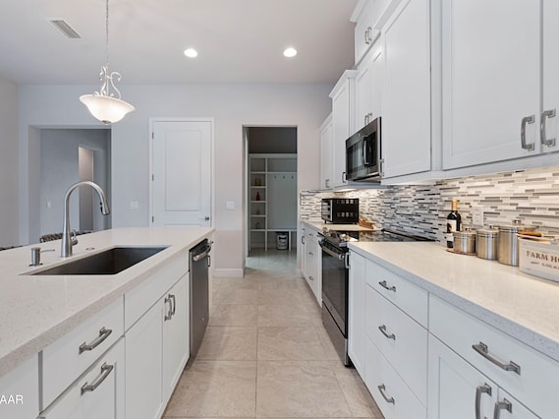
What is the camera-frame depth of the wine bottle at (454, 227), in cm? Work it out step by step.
Opposite edges: (454, 199), (452, 248)
Real size across the line of sight ≈ 28.0 cm
Size in the image = sqrt((454 - 452)^2 + (248 - 199)^2) = 49 px
Focal length ≈ 290 px
Distance from the camera = focal length * real size / size in the image = 290 * 28.0 / 49 = 165.7 cm
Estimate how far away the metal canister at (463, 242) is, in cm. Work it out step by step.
Opposite edges: (464, 231), (464, 254)
Real size across the line of sight ≈ 11.5 cm
Size in the image = 254 - 231 = 23 px
Distance from the camera = focal length * real size / size in the image = 290 * 11.5 / 23 = 145.0 cm
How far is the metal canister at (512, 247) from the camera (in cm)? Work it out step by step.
Opposite edges: (515, 225), (515, 266)
Real size across the line of sight ≈ 17.3 cm
Size in the image = 266 - 225 = 41 px
Distance from the camera = focal length * real size / size in the image = 290 * 17.3 / 41 = 122.4 cm
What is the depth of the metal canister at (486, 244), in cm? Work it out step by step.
Opposite edges: (486, 228), (486, 259)
Real size across the line of sight ≈ 14.1 cm
Size in the image = 259 - 228 = 31 px
Distance from the camera = focal length * real size / size in the image = 290 * 14.1 / 31 = 131.9 cm
